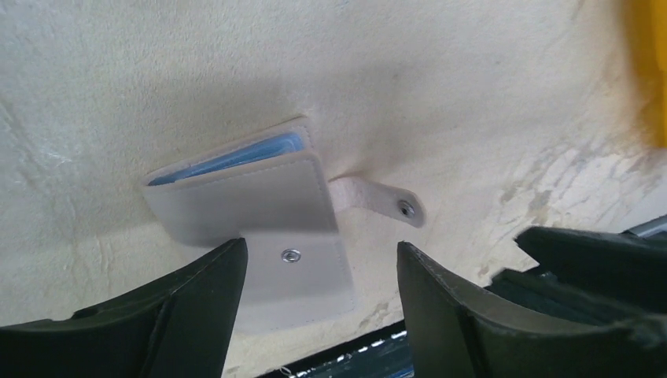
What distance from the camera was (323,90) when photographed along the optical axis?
0.158 metres

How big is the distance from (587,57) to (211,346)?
272 mm

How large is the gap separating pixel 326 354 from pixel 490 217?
169mm

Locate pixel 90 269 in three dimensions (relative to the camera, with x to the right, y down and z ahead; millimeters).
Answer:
(-115, 36, 155)

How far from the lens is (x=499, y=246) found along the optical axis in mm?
294

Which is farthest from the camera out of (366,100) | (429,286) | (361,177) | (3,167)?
(361,177)

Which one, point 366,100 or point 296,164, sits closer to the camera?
point 296,164

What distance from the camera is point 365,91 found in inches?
6.58

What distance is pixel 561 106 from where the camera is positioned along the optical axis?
23.4cm

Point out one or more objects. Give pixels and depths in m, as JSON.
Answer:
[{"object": "cream-beige card holder", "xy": [252, 205], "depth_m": 0.134}]

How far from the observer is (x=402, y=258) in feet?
0.441

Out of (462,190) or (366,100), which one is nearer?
(366,100)

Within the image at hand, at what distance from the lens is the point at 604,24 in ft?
0.694

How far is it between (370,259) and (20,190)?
0.601 ft

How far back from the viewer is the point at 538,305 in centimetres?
12.4

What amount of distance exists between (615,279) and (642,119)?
0.237 metres

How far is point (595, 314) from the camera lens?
0.111 metres

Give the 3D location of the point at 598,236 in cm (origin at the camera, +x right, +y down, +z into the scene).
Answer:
(10.4, 1.8, 13.4)
